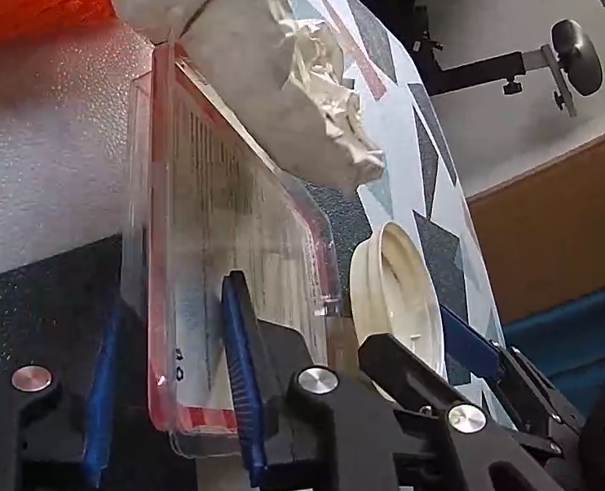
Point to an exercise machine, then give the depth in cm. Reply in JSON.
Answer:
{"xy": [525, 62], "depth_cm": 118.2}

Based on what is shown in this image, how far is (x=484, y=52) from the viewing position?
4.637 ft

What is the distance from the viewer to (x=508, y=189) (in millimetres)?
1013

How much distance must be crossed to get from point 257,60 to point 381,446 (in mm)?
80

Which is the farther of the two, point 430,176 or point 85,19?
point 430,176

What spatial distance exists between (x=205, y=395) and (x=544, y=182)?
1030 millimetres

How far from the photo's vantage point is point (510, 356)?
269 mm

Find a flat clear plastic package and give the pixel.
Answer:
(223,234)

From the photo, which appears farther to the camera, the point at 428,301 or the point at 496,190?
the point at 496,190

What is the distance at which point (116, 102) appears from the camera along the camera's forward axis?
0.168 metres

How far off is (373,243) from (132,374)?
0.394 feet

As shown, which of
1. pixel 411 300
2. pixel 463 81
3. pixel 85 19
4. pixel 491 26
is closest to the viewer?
pixel 85 19

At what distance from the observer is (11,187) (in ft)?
0.404

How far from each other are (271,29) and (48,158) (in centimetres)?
8.3

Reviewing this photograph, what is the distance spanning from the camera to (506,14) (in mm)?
1357

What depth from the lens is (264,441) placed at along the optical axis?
7.6cm

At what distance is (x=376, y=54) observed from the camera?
1.564 feet

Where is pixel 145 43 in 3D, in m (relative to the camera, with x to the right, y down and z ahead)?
(-0.064, -0.085, 0.191)

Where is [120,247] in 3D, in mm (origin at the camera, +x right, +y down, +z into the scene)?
(-57, 1, 152)
